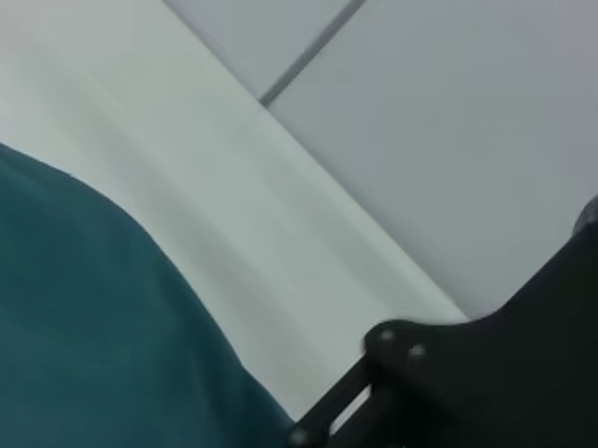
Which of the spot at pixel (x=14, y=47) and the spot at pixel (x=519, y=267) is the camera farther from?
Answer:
The spot at pixel (x=519, y=267) lies farther out.
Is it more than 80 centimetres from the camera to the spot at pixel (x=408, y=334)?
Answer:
No.
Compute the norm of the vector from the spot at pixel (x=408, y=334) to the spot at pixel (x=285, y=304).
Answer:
Just about 29.7 centimetres.
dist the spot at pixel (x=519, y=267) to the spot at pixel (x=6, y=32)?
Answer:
Roughly 38.3 centimetres in a straight line.
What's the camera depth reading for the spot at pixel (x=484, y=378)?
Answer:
28.8 centimetres from the camera.
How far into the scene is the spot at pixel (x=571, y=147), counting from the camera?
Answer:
Its depth is about 78.4 centimetres.
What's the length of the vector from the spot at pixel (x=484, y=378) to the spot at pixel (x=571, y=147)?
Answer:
Straight line: 52.0 centimetres.
